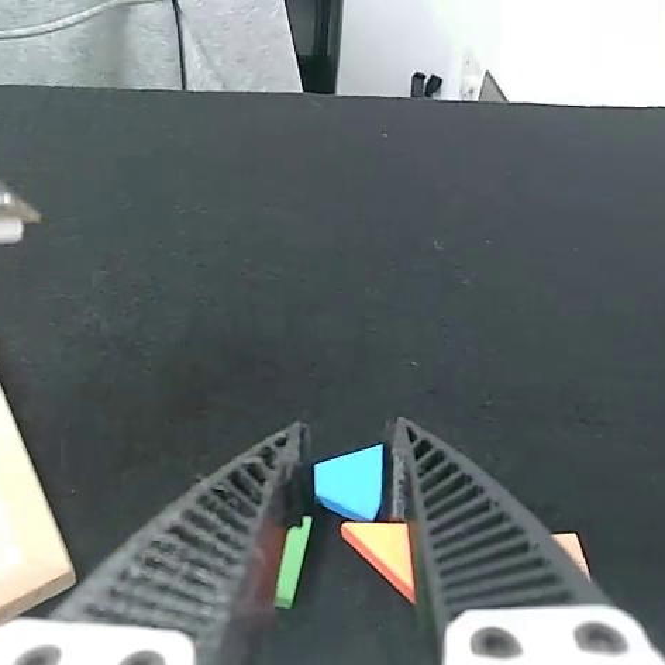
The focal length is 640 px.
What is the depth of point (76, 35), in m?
0.54
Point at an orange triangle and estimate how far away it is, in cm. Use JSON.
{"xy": [388, 551], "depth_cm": 19.7}
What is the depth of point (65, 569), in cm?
19.4
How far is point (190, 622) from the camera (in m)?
0.08
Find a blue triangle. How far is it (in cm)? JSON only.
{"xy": [347, 481], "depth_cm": 21.2}
